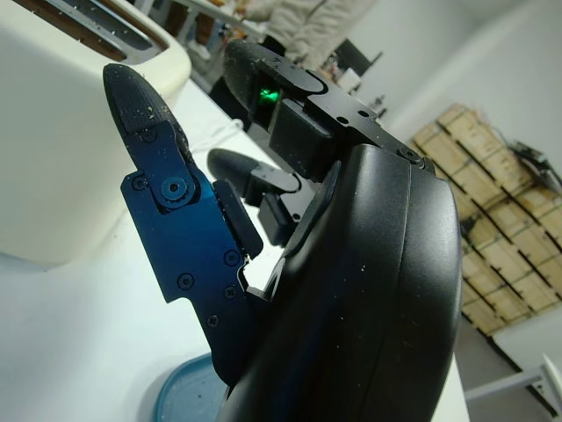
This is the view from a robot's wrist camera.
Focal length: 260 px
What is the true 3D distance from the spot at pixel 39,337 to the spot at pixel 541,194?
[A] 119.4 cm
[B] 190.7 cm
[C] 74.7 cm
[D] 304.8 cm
D
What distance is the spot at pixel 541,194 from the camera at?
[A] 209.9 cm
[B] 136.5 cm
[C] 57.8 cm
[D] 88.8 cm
A
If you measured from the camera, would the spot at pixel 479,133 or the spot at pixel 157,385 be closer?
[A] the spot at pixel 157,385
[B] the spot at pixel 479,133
A
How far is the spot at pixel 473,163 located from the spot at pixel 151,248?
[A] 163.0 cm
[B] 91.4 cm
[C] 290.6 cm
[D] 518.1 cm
C
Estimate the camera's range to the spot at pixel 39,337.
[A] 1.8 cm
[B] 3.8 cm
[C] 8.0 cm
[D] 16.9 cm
D
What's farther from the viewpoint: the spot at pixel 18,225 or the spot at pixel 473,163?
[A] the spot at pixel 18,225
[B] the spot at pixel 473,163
B
